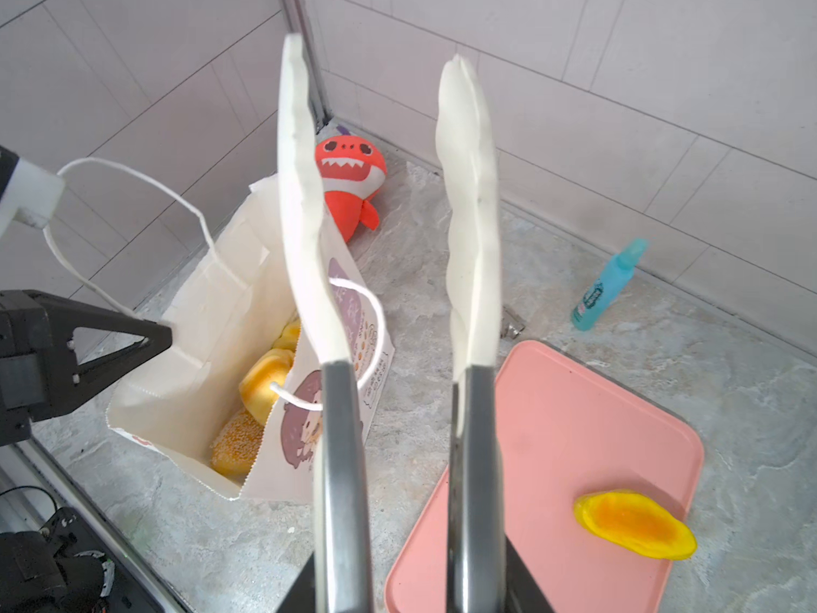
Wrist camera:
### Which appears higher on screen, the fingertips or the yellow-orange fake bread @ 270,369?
the yellow-orange fake bread @ 270,369

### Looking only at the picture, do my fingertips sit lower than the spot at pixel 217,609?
nope

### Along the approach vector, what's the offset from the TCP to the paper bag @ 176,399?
19.6 cm

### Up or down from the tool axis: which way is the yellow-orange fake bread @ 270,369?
down

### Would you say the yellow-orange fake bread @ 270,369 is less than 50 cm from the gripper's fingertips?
yep

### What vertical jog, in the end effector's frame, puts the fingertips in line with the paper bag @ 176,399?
9.0 cm down

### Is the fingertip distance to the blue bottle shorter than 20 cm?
nope

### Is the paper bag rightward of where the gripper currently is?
nope

